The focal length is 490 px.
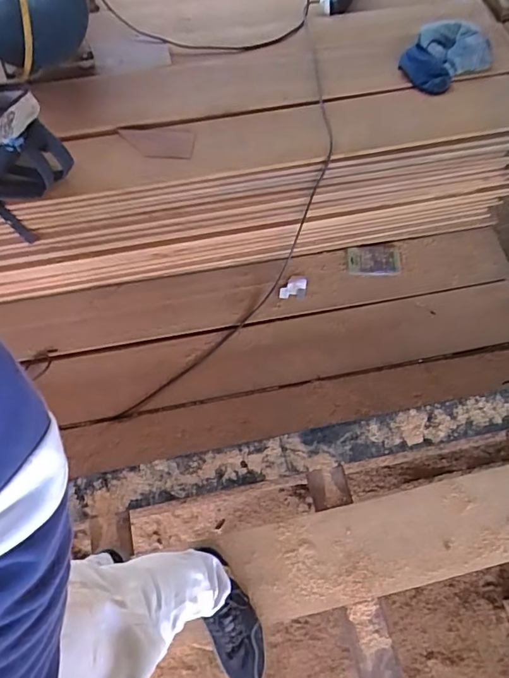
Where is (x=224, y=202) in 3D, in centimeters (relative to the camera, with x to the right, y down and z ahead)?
(-7.8, -35.6, 129.3)

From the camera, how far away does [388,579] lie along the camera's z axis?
3.504 feet

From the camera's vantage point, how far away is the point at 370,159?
128.4cm

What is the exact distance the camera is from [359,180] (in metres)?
1.33

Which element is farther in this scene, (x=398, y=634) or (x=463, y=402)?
(x=398, y=634)

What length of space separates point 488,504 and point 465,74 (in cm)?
112.9

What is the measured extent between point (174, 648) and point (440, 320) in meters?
1.47

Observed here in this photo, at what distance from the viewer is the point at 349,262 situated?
152.0 cm

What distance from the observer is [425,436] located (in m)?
1.21

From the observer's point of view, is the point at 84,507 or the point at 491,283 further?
the point at 491,283

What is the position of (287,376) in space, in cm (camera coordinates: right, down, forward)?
(9.0, 10.4, 136.3)

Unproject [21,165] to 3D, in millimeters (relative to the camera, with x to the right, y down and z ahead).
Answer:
(-565, -421, 1200)

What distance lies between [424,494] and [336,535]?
23.0 cm

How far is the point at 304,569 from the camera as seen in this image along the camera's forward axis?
1071 mm

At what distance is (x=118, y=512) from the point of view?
44.54 inches

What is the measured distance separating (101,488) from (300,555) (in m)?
0.48

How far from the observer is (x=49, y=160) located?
116.9 cm

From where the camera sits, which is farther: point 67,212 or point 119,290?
point 119,290

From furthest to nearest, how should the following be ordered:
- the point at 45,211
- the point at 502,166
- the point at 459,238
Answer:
the point at 459,238 → the point at 502,166 → the point at 45,211

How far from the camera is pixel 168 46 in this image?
154.5 centimetres

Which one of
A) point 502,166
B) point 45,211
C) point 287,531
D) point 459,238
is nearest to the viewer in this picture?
point 287,531

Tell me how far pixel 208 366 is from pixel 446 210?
2.845 feet

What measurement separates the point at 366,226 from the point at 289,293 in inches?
12.16
